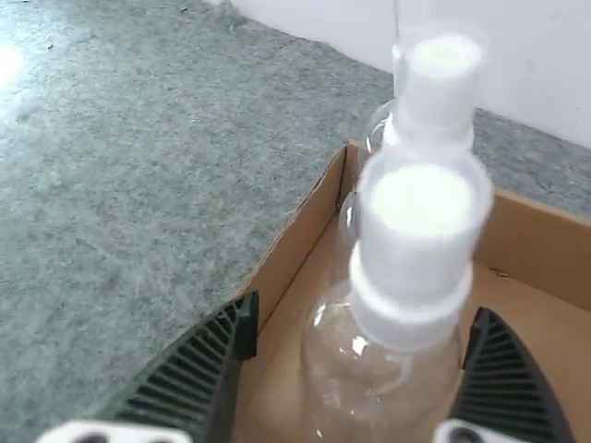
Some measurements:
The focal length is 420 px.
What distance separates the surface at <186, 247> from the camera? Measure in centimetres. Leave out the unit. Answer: 23.6
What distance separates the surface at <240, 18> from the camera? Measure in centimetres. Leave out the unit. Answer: 40.2
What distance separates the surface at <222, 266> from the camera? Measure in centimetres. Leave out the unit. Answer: 22.9
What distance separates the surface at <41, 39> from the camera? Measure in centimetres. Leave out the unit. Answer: 37.4
